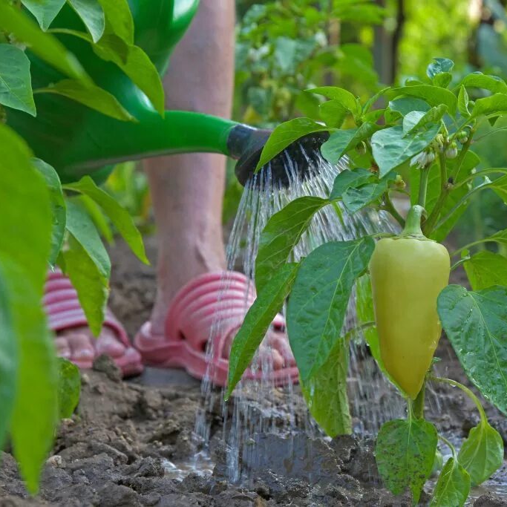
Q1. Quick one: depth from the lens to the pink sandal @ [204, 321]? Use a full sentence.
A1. From where the picture was taken, the pink sandal @ [204, 321] is about 5.4 feet away.

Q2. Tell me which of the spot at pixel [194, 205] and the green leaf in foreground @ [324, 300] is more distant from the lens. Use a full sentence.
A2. In this photo, of the spot at pixel [194, 205] and the green leaf in foreground @ [324, 300], the more distant one is the spot at pixel [194, 205].

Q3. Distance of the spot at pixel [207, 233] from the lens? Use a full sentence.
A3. The spot at pixel [207, 233] appears at a camera distance of 5.8 feet.

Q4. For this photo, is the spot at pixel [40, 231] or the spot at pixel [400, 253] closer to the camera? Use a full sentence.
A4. Comparing how far the spot at pixel [40, 231] and the spot at pixel [400, 253] are from the camera, the nearer is the spot at pixel [40, 231].

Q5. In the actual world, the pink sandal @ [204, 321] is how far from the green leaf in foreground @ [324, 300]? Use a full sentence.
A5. Measured in 3D, the distance from the pink sandal @ [204, 321] to the green leaf in foreground @ [324, 300] is 1.8 feet.

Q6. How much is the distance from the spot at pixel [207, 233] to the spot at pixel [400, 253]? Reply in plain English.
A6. Straight-line distance, the spot at pixel [207, 233] to the spot at pixel [400, 253]: 2.1 feet.

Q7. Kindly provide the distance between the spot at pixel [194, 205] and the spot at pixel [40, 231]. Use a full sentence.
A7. A string stretched from the spot at pixel [194, 205] to the spot at pixel [40, 231] would measure 2.8 feet.

